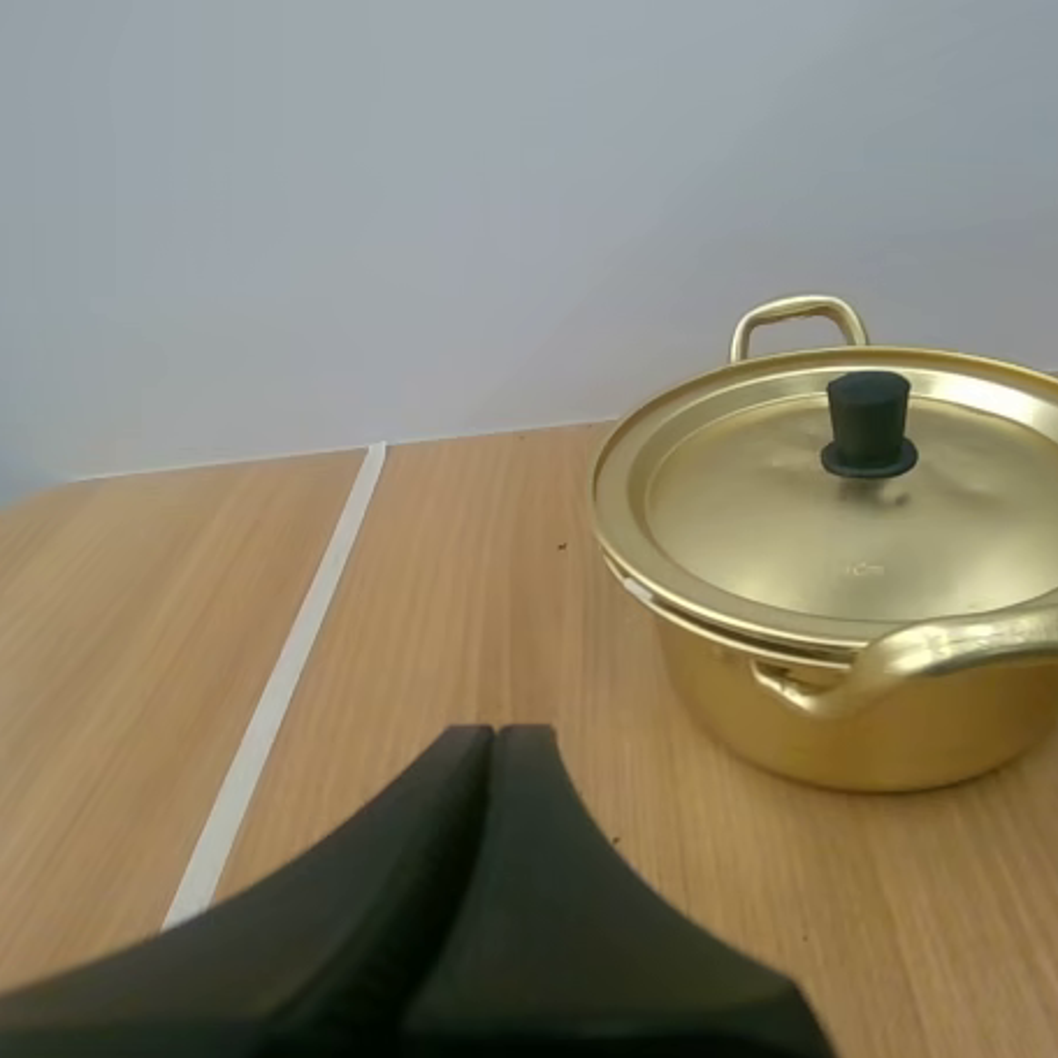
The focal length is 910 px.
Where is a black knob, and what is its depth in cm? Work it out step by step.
Location: (866, 428)
Edge pixels: (868, 372), (868, 479)
Apparent size = 479 − 372 = 107 px
Physical size ≈ 3.1 cm
Depth = focal length × physical size ÷ apparent size = 910 × 3.1 ÷ 107 = 26.4 cm
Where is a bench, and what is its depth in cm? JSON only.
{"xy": [126, 650], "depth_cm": 36.9}
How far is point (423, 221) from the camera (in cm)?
42.9
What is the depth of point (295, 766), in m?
0.30
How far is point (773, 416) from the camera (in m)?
0.31
